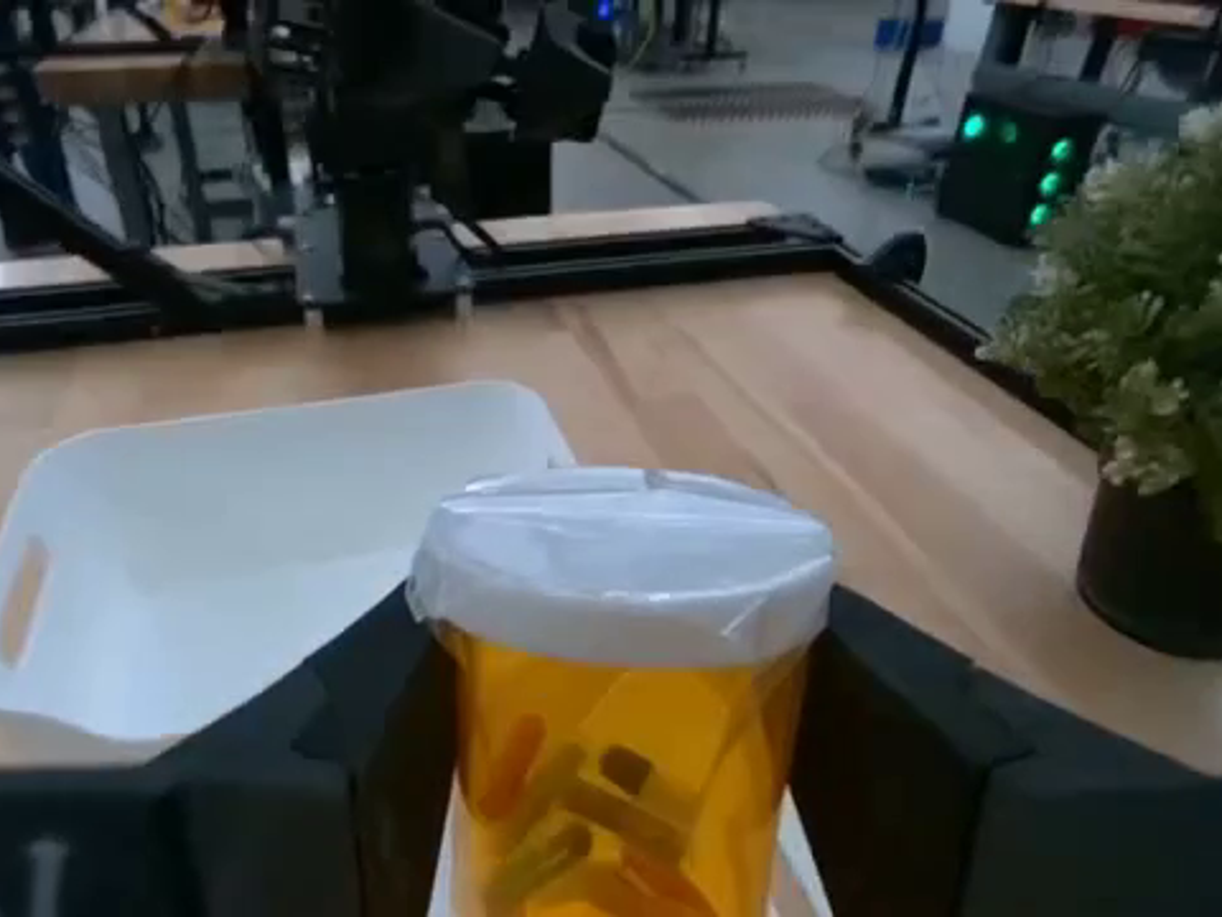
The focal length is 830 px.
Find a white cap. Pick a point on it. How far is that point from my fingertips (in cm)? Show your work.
Where the fingertips would meet: at (624, 600), depth ≈ 10.9 cm
White cap: at (594, 564), depth ≈ 8.2 cm
Forward = object depth - fingertip depth = 8.2 - 10.9 = -2.7 cm
Right of the fingertips ≈ -0.6 cm
Down from the fingertips ≈ -0.8 cm
Total distance = sqrt(forward^2 + right^2 + down^2) = sqrt((-2.7)^2 + (-0.6)^2 + (-0.8)^2) = 2.9 cm
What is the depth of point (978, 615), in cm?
35.1
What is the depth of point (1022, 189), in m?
3.061
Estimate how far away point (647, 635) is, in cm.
7.6
